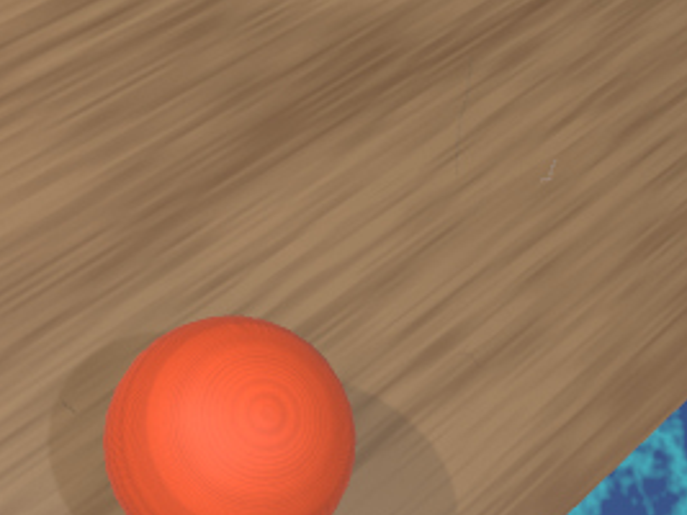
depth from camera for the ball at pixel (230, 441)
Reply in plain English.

From the lens, the ball at pixel (230, 441) is about 0.224 metres away.

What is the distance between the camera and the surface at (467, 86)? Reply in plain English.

The distance from the camera to the surface at (467, 86) is 0.347 metres.

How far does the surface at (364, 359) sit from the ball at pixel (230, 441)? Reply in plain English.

The actual distance between the ball at pixel (230, 441) and the surface at (364, 359) is close to 0.084 metres.

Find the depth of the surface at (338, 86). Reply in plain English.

The depth of the surface at (338, 86) is 0.330 metres.

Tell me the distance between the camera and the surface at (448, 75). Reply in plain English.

Seen from the camera, the surface at (448, 75) lies at a depth of 0.346 metres.

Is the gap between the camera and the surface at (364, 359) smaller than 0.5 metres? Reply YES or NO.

YES

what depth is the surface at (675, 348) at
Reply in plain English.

The camera is separated from the surface at (675, 348) by 0.341 metres.

